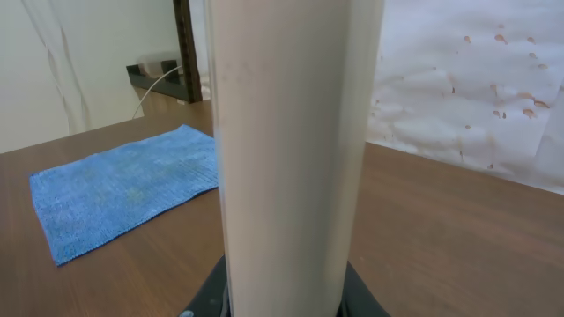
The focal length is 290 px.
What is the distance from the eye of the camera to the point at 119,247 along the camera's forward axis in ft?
1.091

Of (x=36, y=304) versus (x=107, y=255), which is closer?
(x=36, y=304)

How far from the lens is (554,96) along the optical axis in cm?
34.2

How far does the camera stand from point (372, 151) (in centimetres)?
51.1

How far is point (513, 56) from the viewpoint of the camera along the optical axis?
0.357 m

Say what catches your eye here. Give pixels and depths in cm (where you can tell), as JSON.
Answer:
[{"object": "blue cloth", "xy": [123, 189], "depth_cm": 44.8}, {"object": "pipette barrel", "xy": [295, 150]}]

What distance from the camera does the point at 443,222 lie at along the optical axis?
1.093 feet

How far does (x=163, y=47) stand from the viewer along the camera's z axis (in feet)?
4.698

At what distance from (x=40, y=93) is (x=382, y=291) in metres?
1.458

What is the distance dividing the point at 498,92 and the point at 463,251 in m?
0.227

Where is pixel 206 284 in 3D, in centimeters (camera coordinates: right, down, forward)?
(-1.9, 3.2, 7.5)

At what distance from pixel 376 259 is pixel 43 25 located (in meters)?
1.443

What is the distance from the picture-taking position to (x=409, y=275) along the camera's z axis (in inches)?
10.66

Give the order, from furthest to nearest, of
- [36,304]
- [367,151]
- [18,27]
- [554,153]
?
1. [18,27]
2. [367,151]
3. [554,153]
4. [36,304]

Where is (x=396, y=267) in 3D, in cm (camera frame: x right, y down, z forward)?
(11.3, 10.4, 28.0)

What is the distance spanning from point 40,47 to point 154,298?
1.319m

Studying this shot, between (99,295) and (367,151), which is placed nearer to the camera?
(99,295)

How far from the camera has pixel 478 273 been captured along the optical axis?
10.51 inches
